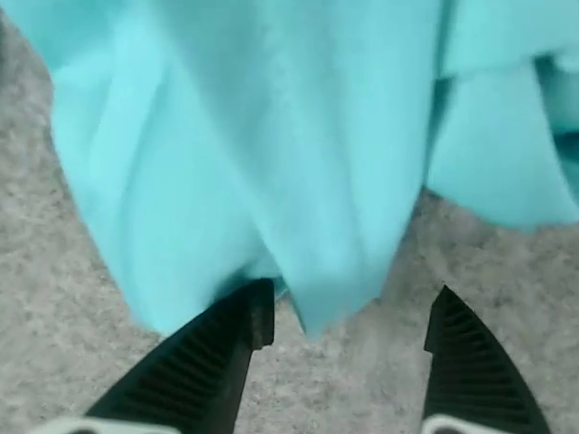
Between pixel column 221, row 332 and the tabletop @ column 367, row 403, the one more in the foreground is pixel column 221, row 332.
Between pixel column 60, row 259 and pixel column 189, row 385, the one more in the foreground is pixel column 189, row 385.
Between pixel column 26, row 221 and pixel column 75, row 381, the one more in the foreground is pixel column 26, row 221.
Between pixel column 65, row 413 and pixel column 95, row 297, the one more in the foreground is pixel column 95, row 297.
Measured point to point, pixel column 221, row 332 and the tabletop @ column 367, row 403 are 7.8cm apart.
